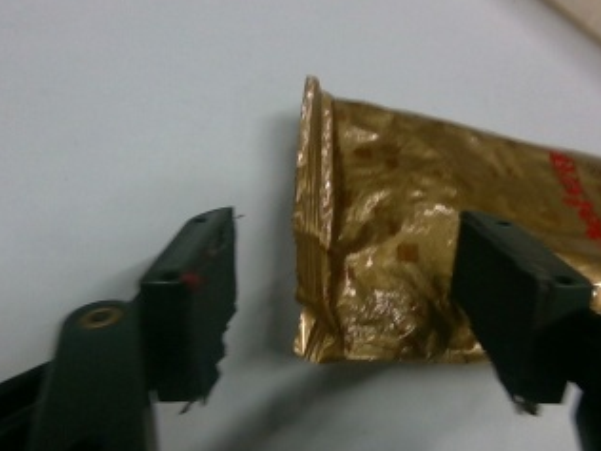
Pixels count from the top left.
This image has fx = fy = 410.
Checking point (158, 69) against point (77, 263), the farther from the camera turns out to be point (158, 69).
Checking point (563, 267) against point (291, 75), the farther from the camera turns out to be point (291, 75).
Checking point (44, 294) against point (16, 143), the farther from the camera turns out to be point (16, 143).
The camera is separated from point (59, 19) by 17 cm.
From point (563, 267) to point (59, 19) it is 19 cm.
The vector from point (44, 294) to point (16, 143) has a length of 5 cm.
